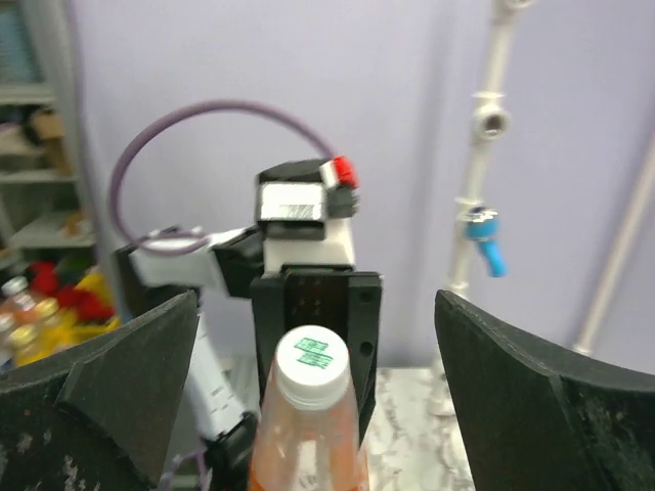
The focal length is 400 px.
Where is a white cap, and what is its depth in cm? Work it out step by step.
Position in the image: (312, 360)
Edges: (312, 325), (312, 409)
Size in pixels = 409 - 325 = 84 px
True size ≈ 3.4 cm
Distance from the camera = focal length * true size / size in pixels = 400 * 3.4 / 84 = 16.2 cm
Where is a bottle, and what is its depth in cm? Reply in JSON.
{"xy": [308, 432], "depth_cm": 17.2}
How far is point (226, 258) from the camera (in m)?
0.393
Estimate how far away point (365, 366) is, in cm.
25.0
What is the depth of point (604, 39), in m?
0.648
